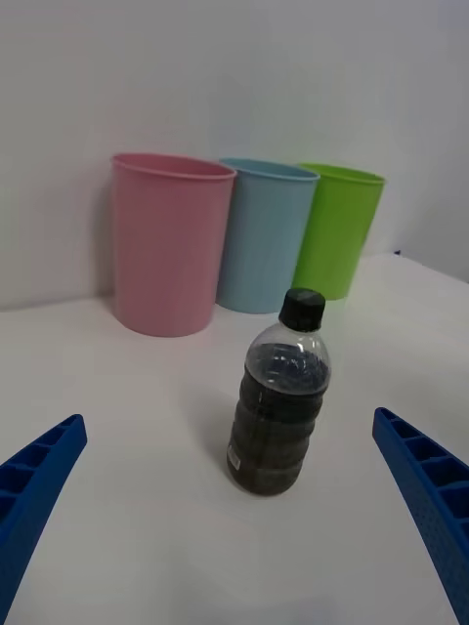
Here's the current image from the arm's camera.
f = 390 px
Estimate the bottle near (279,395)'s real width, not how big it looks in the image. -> 6.5 centimeters
